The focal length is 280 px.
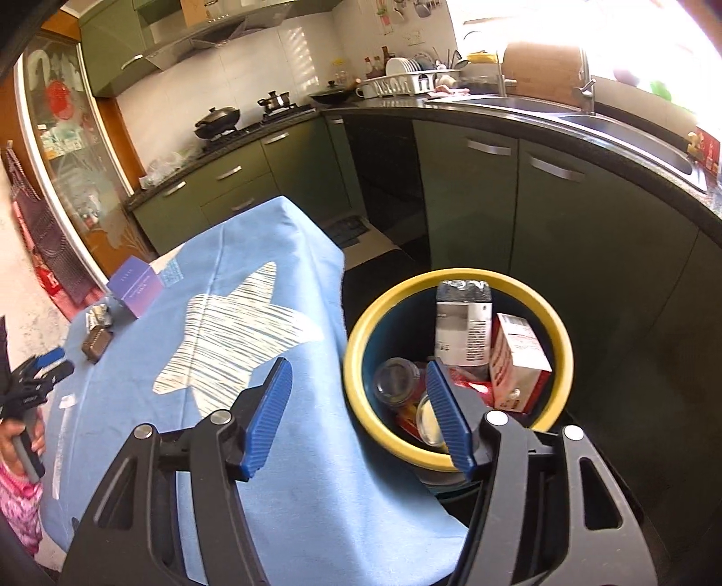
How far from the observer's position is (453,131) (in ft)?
1.944

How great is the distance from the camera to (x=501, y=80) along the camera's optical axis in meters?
0.697

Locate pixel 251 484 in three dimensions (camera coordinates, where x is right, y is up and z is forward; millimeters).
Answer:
(-78, -138, 156)

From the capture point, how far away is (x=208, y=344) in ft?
0.890

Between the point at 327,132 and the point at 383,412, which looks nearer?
the point at 383,412

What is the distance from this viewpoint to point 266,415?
0.085 metres

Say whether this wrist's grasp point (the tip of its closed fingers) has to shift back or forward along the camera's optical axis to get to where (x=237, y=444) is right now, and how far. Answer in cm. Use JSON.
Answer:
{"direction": "back", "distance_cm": 6.1}

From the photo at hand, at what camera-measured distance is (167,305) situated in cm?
35.3

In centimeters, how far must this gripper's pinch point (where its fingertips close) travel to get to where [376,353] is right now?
18.6

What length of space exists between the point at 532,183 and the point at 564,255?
6.54 inches

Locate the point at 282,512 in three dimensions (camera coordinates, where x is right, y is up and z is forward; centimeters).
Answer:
(-5.1, -14.6, 13.9)

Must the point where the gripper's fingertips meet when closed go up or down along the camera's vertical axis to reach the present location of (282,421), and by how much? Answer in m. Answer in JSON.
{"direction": "down", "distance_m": 0.060}

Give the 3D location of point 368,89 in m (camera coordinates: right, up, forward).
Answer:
(0.055, 1.136, 1.220)

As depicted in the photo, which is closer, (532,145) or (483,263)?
(532,145)

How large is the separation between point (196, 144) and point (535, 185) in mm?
2046

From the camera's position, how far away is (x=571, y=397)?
1.899 ft

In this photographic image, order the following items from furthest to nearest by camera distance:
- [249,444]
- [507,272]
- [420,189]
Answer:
[420,189] > [507,272] > [249,444]

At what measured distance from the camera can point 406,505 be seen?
0.177m

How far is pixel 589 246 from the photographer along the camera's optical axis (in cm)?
38.9

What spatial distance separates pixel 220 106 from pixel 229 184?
0.735 meters

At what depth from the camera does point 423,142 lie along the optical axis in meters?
0.744

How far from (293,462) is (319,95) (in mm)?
1846

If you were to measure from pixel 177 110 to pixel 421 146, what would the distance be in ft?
5.828

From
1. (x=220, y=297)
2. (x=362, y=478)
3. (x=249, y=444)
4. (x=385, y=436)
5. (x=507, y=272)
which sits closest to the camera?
(x=249, y=444)

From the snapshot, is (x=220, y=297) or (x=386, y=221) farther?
(x=386, y=221)

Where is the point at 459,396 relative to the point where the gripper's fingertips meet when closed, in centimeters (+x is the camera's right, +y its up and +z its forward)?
(3.4, 0.2, -4.2)

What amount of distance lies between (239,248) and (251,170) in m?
1.254
